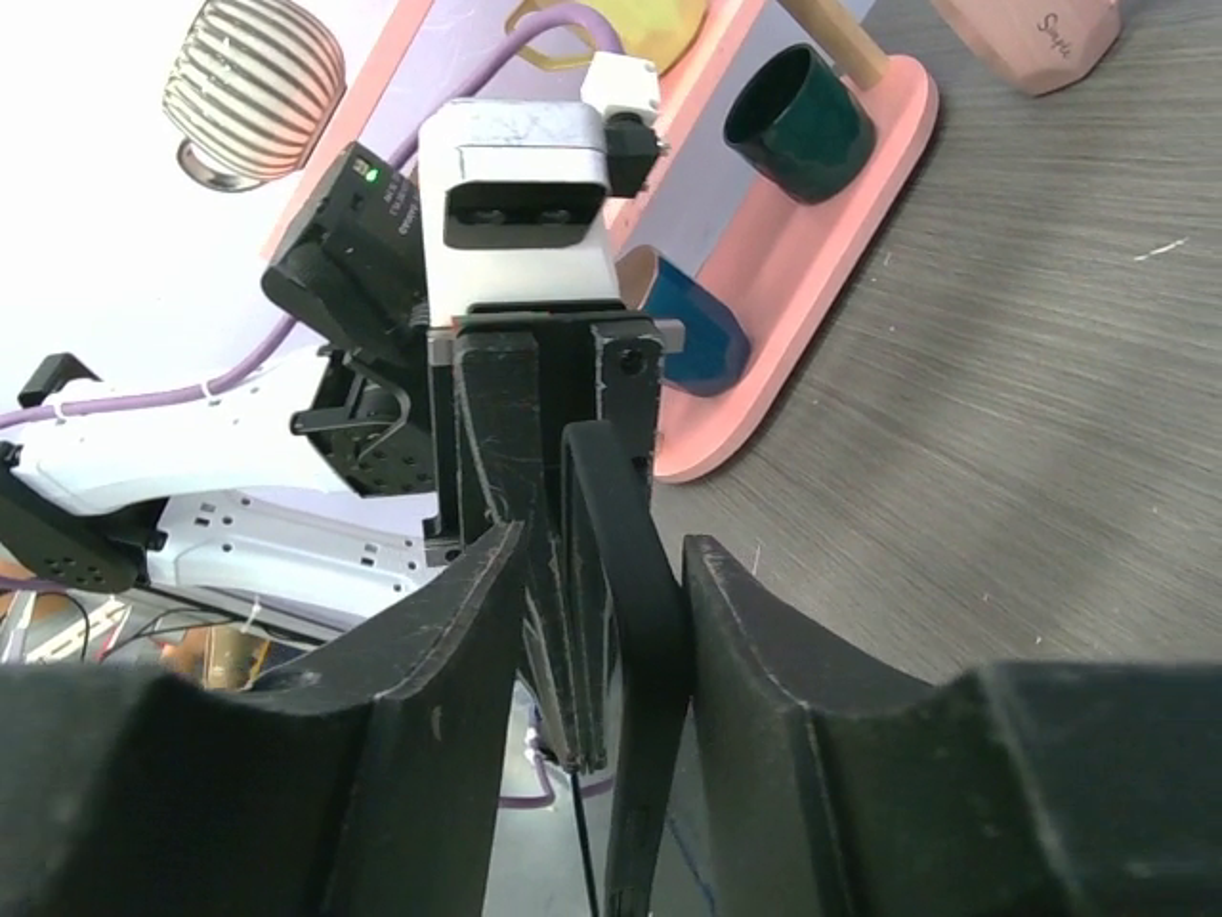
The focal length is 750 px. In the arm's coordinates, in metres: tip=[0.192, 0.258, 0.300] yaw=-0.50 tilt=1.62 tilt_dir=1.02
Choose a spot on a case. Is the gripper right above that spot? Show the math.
Case: pixel (648, 612)
Where the gripper would land: (599, 547)
Error right in the image ≈ 0.014 m
Error up in the image ≈ -0.022 m
Image right, in the arm's axes = (cos(yaw), sin(yaw)) = (cos(-0.50), sin(-0.50)) = (0.878, -0.479)
Image up, in the arm's axes = (-sin(yaw), cos(yaw)) = (0.479, 0.878)
Move = error right × image right + error up × image up = 0.014 × (0.878, -0.479) + (-0.022) × (0.479, 0.878) = (0.002, -0.026) m
New position = tip + move = (0.192, 0.258) + (0.002, -0.026) = (0.194, 0.232) m
Distance to move = √(0.002² + (-0.026)²) = 0.026 m
Lined up (within 0.02 m)? 0.026 ≥ 0.02, so no
